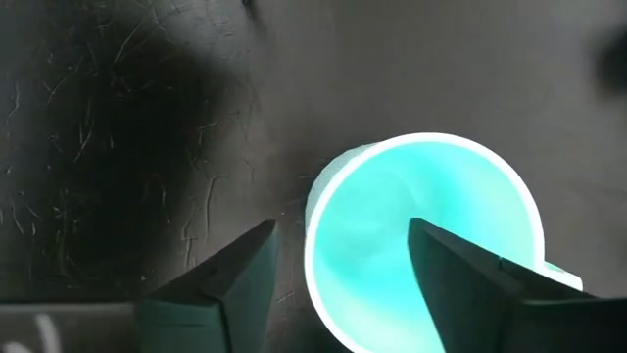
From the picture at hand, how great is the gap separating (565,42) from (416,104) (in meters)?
0.104

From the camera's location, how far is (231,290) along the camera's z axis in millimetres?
62

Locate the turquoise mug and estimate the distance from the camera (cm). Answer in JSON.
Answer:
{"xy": [374, 240], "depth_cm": 20.1}

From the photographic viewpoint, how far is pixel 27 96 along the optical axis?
0.187m

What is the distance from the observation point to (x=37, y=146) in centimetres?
18.9

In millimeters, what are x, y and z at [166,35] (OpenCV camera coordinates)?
(-90, -86, 189)

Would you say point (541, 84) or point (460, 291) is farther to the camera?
point (541, 84)

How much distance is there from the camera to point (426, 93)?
198 millimetres

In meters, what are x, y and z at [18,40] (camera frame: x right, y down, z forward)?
(-0.175, -0.081, 0.184)

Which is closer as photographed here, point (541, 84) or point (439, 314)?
point (439, 314)

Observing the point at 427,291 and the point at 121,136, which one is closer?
the point at 427,291

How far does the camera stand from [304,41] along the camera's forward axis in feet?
0.633

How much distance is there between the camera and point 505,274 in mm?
66

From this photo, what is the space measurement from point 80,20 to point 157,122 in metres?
0.073

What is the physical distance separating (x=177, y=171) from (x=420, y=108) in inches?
6.13

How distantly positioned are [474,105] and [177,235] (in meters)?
0.204

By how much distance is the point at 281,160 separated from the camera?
0.197 meters

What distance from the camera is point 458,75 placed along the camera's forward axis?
19.8 centimetres
